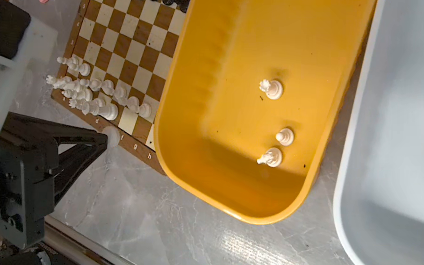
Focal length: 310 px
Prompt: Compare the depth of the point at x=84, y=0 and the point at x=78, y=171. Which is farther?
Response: the point at x=84, y=0

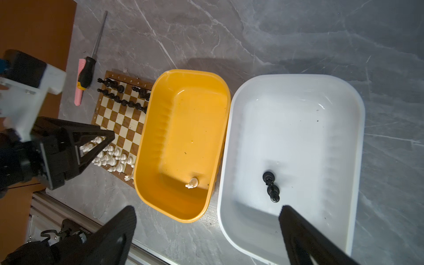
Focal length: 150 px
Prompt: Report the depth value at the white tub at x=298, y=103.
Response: approximately 25.6 cm

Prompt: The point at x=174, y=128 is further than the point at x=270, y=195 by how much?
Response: approximately 10.0 cm

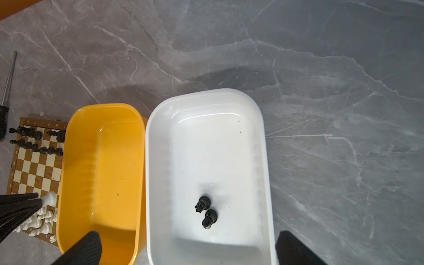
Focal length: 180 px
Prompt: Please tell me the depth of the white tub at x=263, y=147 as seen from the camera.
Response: approximately 22.6 cm

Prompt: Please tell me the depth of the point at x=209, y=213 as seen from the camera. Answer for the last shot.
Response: approximately 28.2 cm

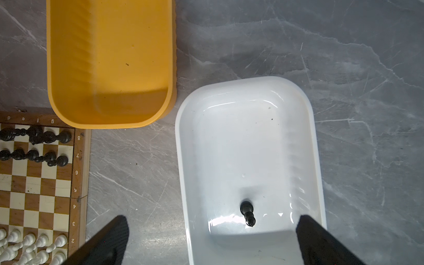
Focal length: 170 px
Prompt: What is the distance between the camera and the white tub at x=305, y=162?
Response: approximately 22.4 cm

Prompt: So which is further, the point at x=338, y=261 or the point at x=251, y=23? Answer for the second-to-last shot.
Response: the point at x=251, y=23

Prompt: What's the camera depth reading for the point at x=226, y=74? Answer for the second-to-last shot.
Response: approximately 31.6 cm

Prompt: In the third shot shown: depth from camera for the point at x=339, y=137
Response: approximately 27.3 cm

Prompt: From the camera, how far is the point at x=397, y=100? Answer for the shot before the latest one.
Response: approximately 26.7 cm

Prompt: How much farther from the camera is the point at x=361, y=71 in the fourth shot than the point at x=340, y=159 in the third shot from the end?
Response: 5.2 cm

